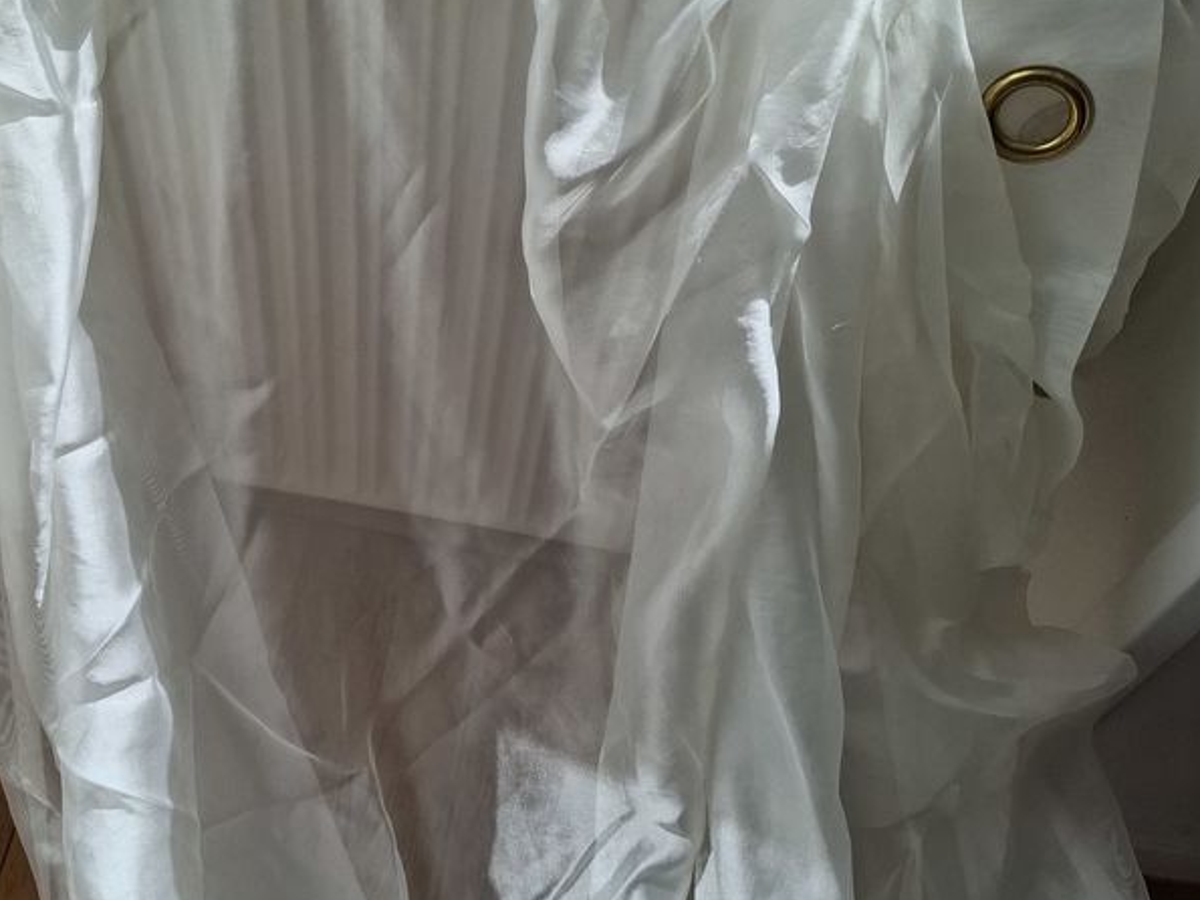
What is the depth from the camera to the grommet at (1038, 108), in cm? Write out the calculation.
Opposite edges: (984, 112), (1095, 112)
Actual size parallel to the image plane ≈ 6.4 cm
Size in the image = 1095 - 984 = 111 px
Focal length ≈ 1340 px
Distance from the camera = focal length × actual size / size in the image = 1340 × 6.4 / 111 = 77.3 cm
